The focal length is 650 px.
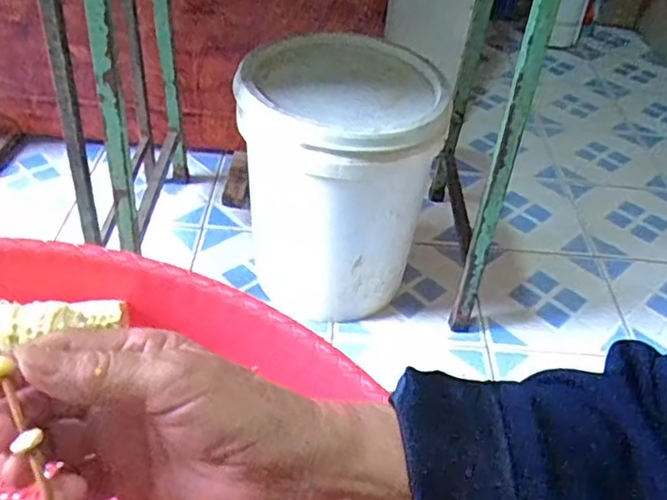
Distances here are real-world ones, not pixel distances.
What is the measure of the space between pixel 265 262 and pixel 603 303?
574 millimetres

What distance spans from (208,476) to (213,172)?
43.02 inches

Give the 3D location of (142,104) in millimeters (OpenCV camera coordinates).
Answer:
(-346, -264, 1175)

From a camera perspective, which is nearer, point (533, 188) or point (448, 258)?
point (448, 258)

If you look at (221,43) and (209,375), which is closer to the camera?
(209,375)

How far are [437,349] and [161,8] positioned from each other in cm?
71.6

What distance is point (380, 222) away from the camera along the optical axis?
91.1 centimetres

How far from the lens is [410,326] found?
1039 millimetres

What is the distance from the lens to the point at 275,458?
0.817 feet

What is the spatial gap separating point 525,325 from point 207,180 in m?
0.659

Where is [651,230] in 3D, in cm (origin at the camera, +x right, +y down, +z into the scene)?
(62.5, -3.9, 126.6)

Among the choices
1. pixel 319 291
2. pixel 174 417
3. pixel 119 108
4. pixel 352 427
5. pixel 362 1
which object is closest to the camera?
pixel 174 417

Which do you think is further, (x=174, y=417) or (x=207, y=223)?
(x=207, y=223)

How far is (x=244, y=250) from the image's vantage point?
1111 mm

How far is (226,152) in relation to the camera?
1.322 m

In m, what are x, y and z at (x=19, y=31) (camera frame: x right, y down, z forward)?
(-0.591, -0.411, 1.222)

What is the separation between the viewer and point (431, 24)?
1.228m

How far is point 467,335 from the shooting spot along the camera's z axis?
3.371ft

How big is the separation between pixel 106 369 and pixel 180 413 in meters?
0.031

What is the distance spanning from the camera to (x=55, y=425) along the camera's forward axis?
0.258 m

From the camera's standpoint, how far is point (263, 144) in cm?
87.4

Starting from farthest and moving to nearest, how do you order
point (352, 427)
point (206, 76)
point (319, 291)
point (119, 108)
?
point (206, 76) → point (319, 291) → point (119, 108) → point (352, 427)

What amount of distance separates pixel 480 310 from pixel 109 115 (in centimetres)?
63.9
